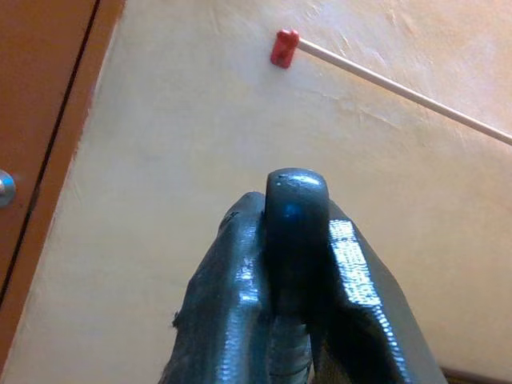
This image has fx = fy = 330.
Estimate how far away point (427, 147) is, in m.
0.668
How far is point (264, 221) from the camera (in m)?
0.074
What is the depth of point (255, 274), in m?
0.061
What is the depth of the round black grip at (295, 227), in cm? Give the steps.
Physical size ≈ 3.3 cm
Endpoints: (293, 315), (298, 169)
Size in pixels = √((298 − 293)² + (315 − 169)²) = 146 px
Distance from the camera = focal length × physical size / size in pixels = 330 × 3.3 / 146 = 7.5 cm
